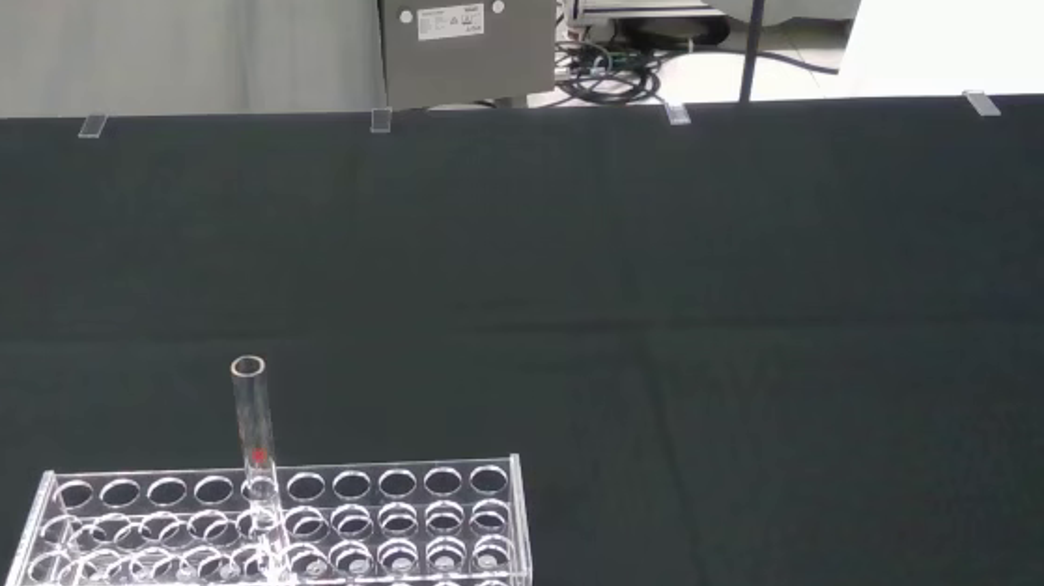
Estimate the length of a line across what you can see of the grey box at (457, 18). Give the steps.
Physical size ≈ 29.8 cm
Edge pixels: (383, 18), (553, 18)
Size in pixels = 553 - 383 = 170 px
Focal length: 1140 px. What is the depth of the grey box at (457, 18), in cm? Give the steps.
Depth = focal length * physical size / size in pixels = 1140 * 29.8 / 170 = 199.8 cm
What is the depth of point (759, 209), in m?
0.93
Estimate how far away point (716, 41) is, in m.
2.64
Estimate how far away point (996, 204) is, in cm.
93.4
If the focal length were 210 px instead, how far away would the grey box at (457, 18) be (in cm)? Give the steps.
Depth = focal length * physical size / size in pixels = 210 * 29.8 / 170 = 36.8 cm
